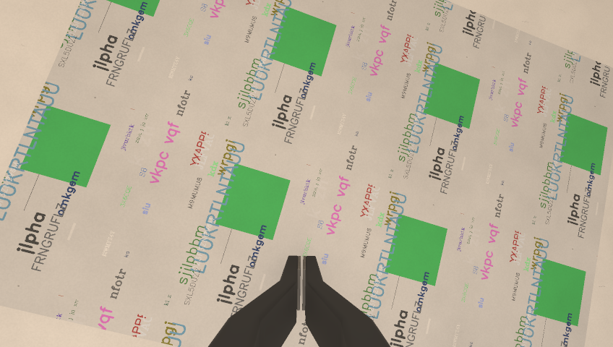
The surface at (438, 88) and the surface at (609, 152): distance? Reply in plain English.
Looks like 11.3 cm.

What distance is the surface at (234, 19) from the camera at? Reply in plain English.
It's about 17.2 cm away.

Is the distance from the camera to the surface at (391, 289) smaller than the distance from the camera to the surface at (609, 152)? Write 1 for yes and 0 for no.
1

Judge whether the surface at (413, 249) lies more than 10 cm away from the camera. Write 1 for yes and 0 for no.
1

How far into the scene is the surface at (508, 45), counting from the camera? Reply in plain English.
About 19.8 cm.

